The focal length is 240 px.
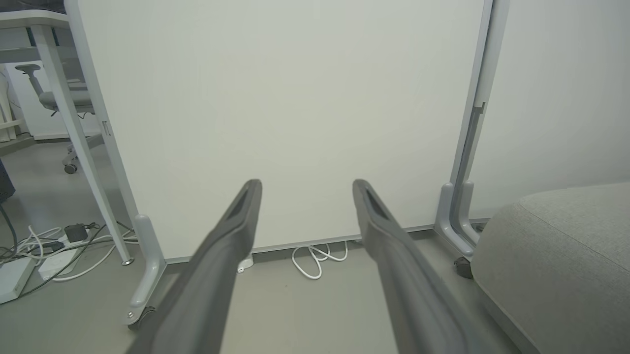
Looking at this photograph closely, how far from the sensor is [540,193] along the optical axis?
52.4 centimetres

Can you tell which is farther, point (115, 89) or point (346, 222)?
point (346, 222)

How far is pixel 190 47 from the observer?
53.4 centimetres

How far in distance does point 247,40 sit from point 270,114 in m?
0.177

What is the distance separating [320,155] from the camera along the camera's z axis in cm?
68.2

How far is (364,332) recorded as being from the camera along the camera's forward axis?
22.98 inches

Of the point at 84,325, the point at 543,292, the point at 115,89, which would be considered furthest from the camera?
the point at 84,325

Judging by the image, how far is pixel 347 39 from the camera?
58.1cm

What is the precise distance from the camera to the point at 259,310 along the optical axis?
0.647m

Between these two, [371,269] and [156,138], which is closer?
[156,138]

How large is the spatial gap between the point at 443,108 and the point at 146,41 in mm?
773

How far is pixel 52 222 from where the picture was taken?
1113 mm

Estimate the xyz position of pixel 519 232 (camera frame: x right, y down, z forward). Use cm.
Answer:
(40.9, 12.9, 46.8)

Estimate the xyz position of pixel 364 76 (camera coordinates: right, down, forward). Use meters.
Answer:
(0.127, -0.239, 0.621)

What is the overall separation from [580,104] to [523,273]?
2.285 feet

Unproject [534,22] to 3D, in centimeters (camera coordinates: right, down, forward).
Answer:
(60.1, -40.3, 62.6)

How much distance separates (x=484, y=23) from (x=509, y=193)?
595 mm

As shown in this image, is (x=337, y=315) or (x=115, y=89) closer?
(x=115, y=89)

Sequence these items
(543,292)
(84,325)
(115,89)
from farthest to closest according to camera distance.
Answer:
(84,325)
(115,89)
(543,292)

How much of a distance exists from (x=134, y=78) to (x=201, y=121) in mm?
170

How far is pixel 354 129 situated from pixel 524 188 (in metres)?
0.702

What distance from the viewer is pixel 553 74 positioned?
692 mm

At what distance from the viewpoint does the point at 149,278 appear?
0.662 metres
